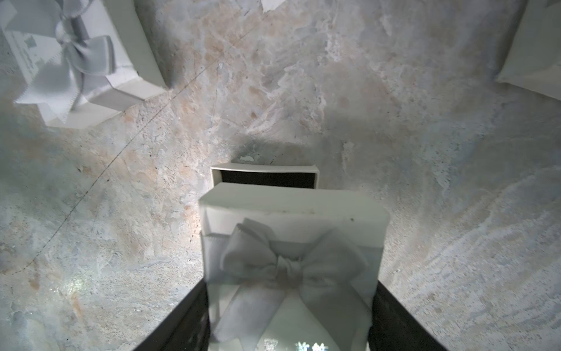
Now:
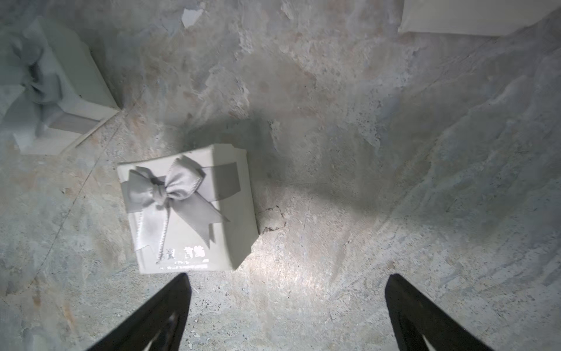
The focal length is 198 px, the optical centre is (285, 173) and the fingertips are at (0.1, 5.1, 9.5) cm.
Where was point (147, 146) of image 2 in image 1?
[196, 138]
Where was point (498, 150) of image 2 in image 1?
[549, 211]
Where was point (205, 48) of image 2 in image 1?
[285, 42]
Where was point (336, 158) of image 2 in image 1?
[403, 191]
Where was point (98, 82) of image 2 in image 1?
[148, 53]
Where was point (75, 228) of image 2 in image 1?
[92, 213]
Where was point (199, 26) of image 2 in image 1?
[281, 13]
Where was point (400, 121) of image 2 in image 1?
[472, 167]
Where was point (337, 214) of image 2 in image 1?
[391, 244]
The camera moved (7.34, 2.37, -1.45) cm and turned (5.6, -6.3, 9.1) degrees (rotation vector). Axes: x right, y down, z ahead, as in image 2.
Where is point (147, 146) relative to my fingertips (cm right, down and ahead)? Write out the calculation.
Match in image 1: (196, 138)
Lens distortion: small
With the camera's turn undone = (196, 138) rotated by (-5.6, 6.3, -9.1) degrees = (219, 171)
Disparity in x = 219 - 147 = 72 px
Pixels from centre = 219 - 285 = -66 px
Depth = (focal length · move right - pixels from centre · move ahead) / disparity = (198 · 7.34 - (-66) · (-1.45)) / 72 = (1453.32 - 95.7) / 72 = 1357.62 / 72 = 18.9 cm
Right of the camera ≈ -13.3 cm
Down from the camera ≈ -2.4 cm
Offset = (right, down, depth) - fingertips = (-13.3, -2.4, 18.9) - (0.1, 5.1, 9.5) = (-13.4, -7.5, 9.4) cm
Between the fingers? no
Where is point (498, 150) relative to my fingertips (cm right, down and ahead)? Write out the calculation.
Match in image 1: (549, 211)
Lens distortion: small
With the camera's turn undone = (549, 211) rotated by (-5.6, 6.3, -9.1) degrees = (630, 187)
Disparity in x = 630 - 498 = 132 px
Pixels from centre = 630 - 285 = 345 px
Depth = (focal length · move right - pixels from centre · move ahead) / disparity = (198 · 7.34 - 345 · (-1.45)) / 132 = (1453.32 - (-500.25)) / 132 = 1953.57 / 132 = 14.8 cm
Right of the camera = (x - centre x) · depth / focal length = (498 - 285) · 14.8 / 198 = 15.9 cm
Down from the camera = (y - centre y) · depth / focal length = (150 - 173) · 14.8 / 198 = -1.7 cm
Offset = (right, down, depth) - fingertips = (15.9, -1.7, 14.8) - (0.1, 5.1, 9.5) = (15.8, -6.8, 5.3) cm
Between the fingers? no
